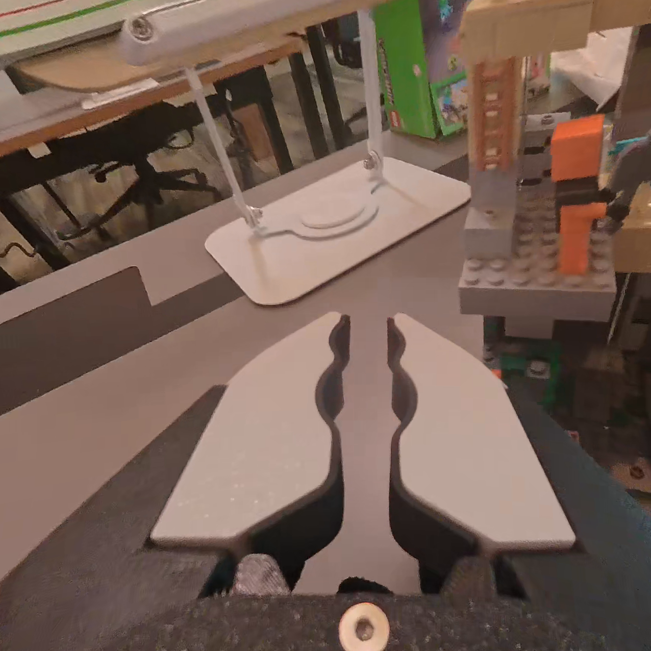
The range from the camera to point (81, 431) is 11 in.
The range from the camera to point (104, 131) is 62 in.
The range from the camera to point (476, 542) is 2 in.
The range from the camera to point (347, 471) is 8 in.
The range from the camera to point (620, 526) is 2 in.
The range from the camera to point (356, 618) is 2 in.
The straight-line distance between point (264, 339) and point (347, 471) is 5 in.
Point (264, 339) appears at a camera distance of 12 in.
